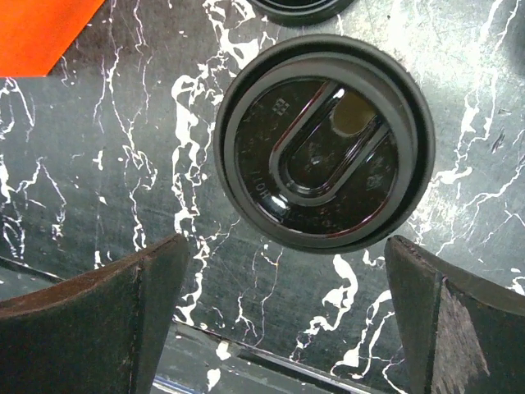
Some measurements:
Determine the physical width of the black lid near 324,139.
[1] 0.085 metres [2] 0.149 metres
1
If you stretched a string from the black lid near 324,139 straight to the orange bag near 15,34, how long would it be?
[1] 0.216 metres [2] 0.350 metres
1
